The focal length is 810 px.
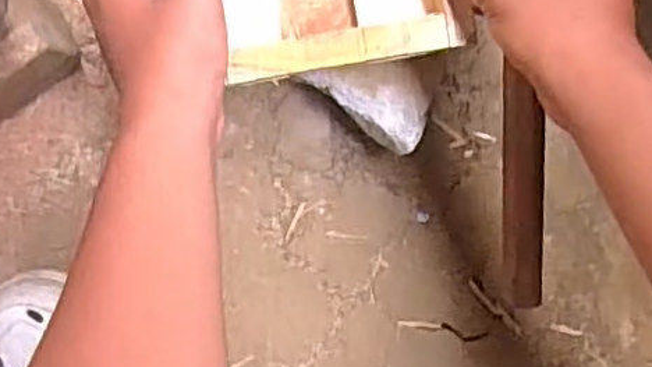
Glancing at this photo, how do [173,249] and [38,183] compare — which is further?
[38,183]

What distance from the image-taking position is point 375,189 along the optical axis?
1.943 feet

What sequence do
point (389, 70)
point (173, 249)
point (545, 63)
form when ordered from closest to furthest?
point (173, 249), point (545, 63), point (389, 70)

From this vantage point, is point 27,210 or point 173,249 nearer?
point 173,249

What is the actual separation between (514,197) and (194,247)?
0.656 ft

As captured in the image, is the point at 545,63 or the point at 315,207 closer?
the point at 545,63

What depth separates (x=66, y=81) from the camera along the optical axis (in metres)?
0.58

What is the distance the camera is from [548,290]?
60.9 cm

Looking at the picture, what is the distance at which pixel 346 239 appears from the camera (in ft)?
1.95

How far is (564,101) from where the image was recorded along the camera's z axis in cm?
36.6

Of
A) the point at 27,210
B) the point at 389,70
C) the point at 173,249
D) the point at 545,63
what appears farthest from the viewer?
the point at 27,210

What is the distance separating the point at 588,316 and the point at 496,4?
30.6 centimetres

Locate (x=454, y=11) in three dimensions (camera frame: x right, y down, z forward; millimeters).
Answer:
(70, -93, 437)

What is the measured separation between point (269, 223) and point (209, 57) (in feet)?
0.73

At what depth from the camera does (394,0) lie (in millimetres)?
465

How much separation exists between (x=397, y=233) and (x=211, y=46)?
0.25 meters

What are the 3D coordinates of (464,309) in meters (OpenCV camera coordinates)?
(0.100, 0.090, 0.602)

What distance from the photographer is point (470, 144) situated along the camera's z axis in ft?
1.94

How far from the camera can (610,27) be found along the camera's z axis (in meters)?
0.36

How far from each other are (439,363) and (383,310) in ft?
0.19

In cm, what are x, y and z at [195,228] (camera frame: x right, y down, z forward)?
(-5.5, 1.9, 34.3)

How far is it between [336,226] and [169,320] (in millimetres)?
297

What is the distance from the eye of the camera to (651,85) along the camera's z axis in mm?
346
